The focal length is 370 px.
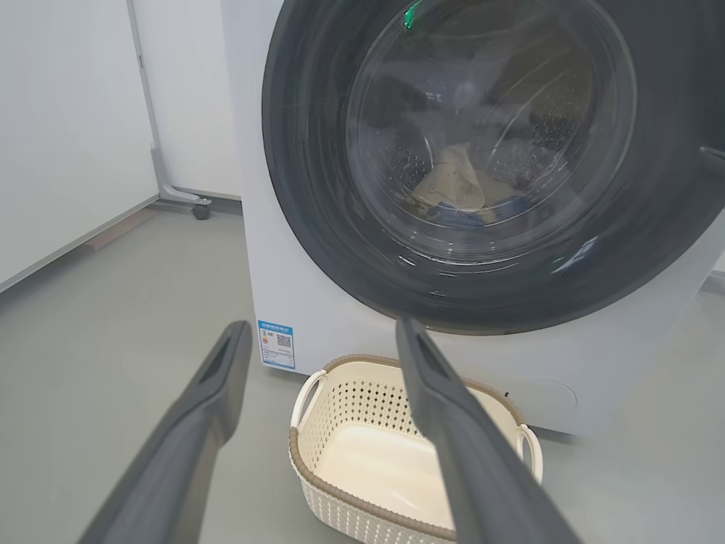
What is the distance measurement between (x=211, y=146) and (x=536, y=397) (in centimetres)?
97.9

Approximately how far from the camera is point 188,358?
1.911ft

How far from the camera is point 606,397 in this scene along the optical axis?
1.732ft

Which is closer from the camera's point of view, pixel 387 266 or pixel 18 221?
pixel 387 266

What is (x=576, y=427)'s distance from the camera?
0.571m

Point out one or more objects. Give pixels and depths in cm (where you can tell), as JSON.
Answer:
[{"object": "washing machine door", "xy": [306, 151], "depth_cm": 43.6}, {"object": "blue sticker", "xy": [276, 344], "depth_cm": 63.0}, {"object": "clothes", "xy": [454, 185]}]

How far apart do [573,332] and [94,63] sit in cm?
109.5

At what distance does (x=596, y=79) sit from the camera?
1.256 feet

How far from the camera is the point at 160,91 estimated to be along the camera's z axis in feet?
3.126

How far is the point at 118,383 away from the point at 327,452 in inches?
13.13

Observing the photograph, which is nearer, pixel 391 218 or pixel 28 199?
pixel 391 218

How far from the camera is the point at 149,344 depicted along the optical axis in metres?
0.578

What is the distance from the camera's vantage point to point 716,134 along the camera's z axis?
1.148 ft

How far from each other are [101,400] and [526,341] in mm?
602

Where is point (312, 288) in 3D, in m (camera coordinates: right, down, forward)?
(-0.075, 0.025, 0.549)

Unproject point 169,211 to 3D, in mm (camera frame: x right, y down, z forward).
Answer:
(-548, -173, 998)

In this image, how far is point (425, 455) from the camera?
55.2 cm
